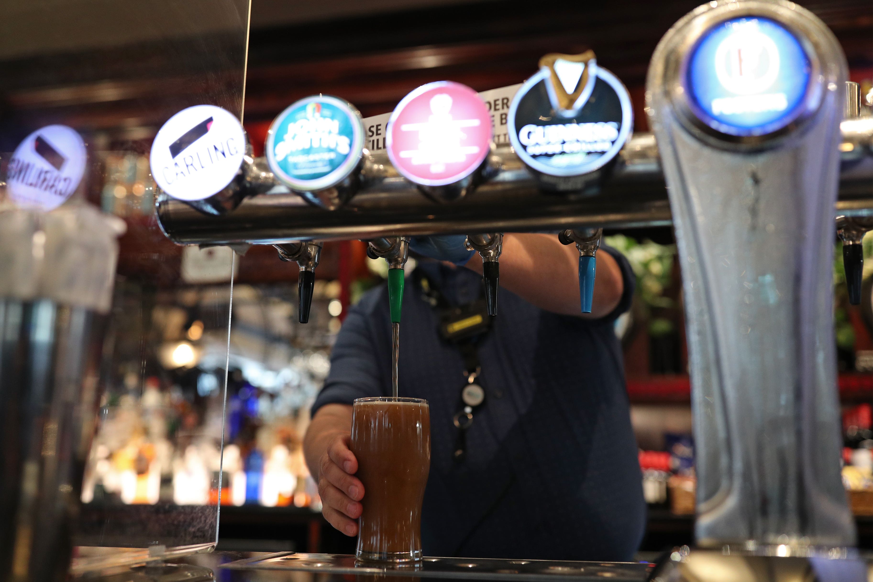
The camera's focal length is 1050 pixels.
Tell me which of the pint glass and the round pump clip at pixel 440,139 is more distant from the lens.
pint glass
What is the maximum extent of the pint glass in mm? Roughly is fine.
156
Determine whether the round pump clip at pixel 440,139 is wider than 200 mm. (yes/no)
no
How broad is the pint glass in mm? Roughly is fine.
66
